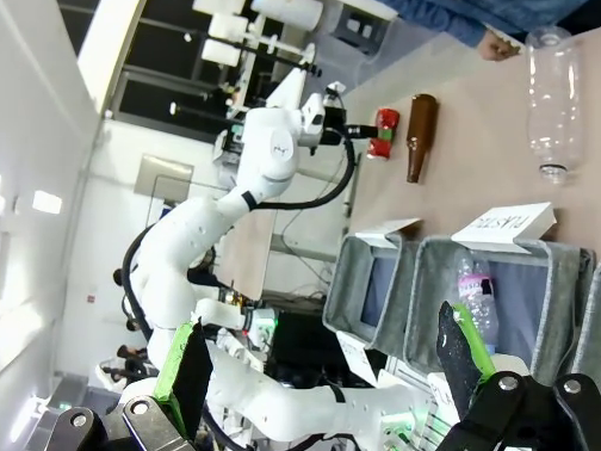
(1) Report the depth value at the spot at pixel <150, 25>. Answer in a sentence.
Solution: The photo places the spot at pixel <150, 25> at a depth of 5.35 meters.
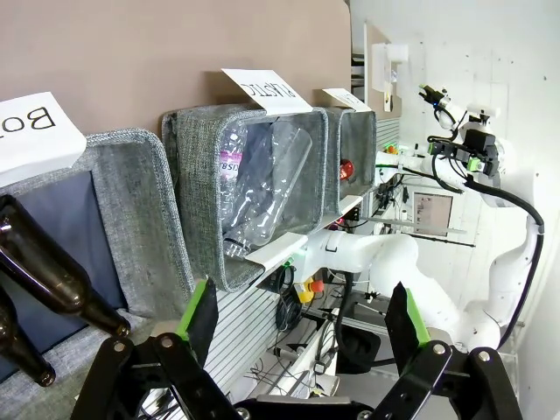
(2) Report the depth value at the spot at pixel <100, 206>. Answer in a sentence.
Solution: The photo places the spot at pixel <100, 206> at a depth of 0.30 meters.
